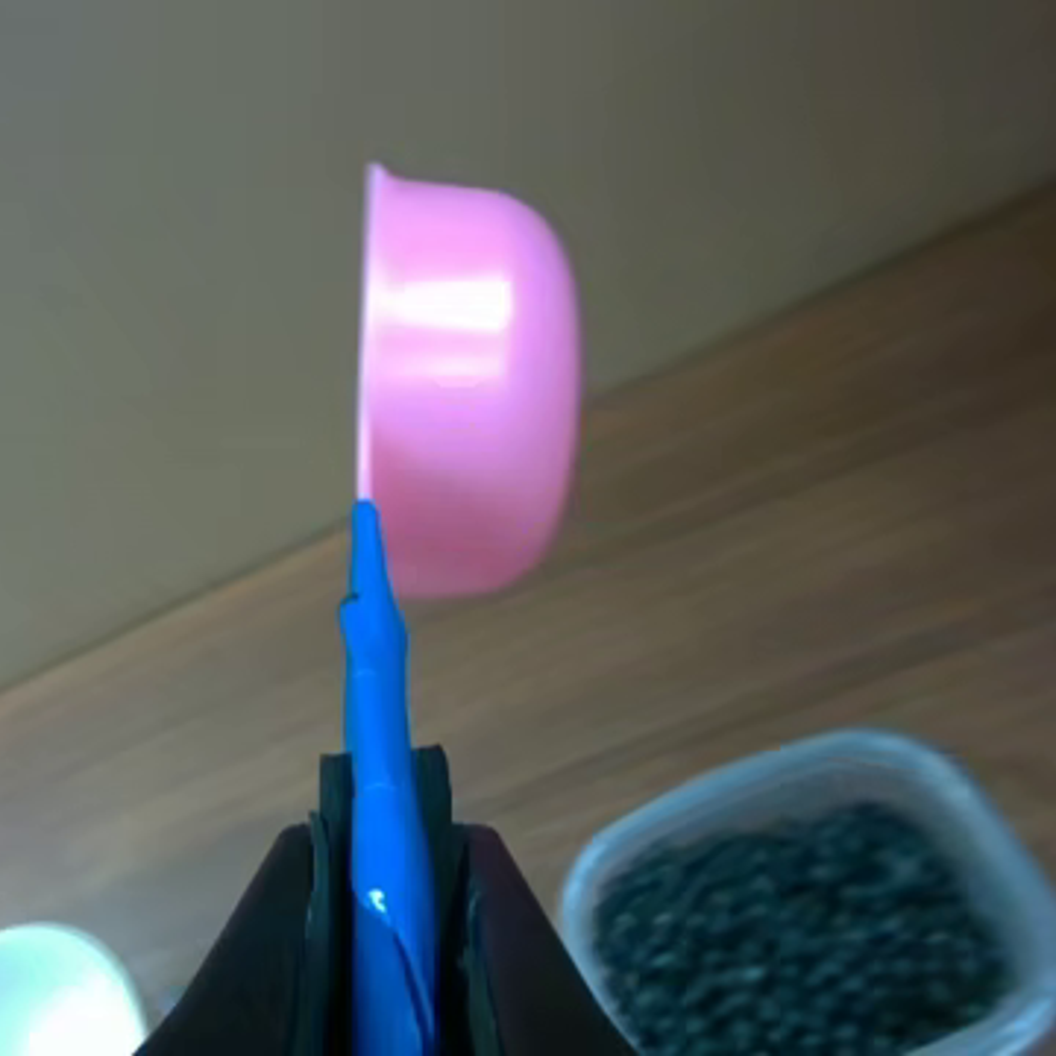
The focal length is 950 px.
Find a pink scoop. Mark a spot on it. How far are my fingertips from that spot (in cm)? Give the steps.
Where the fingertips would meet: pixel (392, 875), depth ≈ 9.5 cm
Pink scoop: pixel (467, 312), depth ≈ 13.1 cm
Ahead = object depth − fingertip depth = 13.1 − 9.5 = 3.6 cm
Right of the fingertips ≈ 1.0 cm
Down from the fingertips ≈ -6.4 cm
Straight-line distance = √(ahead² + right² + down²) = √(3.6² + 1.0² + (-6.4)²) = 7.4 cm
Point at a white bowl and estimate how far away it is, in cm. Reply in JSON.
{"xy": [30, 995], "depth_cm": 44.6}
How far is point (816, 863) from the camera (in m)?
0.376
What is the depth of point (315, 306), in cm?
53.0
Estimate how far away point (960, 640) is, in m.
0.443
